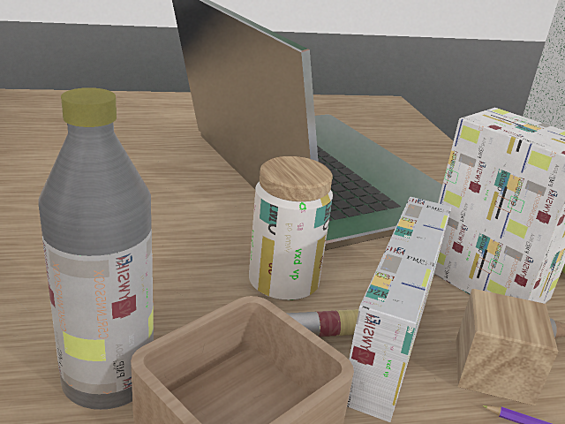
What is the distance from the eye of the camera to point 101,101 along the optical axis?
32.3cm

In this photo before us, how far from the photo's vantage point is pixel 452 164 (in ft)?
1.777

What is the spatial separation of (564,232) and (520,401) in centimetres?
15.3

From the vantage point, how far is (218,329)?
431mm

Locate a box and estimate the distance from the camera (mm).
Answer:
(395, 308), 387 mm

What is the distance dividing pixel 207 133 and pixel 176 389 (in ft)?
1.506

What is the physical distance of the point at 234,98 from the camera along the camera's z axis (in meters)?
0.667

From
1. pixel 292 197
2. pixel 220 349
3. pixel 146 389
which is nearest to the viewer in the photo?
pixel 146 389

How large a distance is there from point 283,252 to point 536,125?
0.816 ft

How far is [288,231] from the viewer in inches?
19.26

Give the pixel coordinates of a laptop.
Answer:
(277, 119)

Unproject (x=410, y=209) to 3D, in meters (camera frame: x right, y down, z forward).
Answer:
(0.110, -0.002, 0.511)

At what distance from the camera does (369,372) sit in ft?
1.334

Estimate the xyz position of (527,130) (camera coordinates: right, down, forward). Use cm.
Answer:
(21.0, -7.0, 51.1)

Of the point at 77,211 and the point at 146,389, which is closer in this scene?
the point at 77,211

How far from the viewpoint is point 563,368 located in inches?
19.24

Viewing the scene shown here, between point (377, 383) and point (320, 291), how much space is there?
15.1 centimetres

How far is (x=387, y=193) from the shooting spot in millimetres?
717

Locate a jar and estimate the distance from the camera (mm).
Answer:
(290, 227), 487 mm

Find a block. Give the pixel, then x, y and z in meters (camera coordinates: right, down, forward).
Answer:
(505, 346), at (0.161, 0.097, 0.430)

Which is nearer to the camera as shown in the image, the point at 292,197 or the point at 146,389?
the point at 146,389
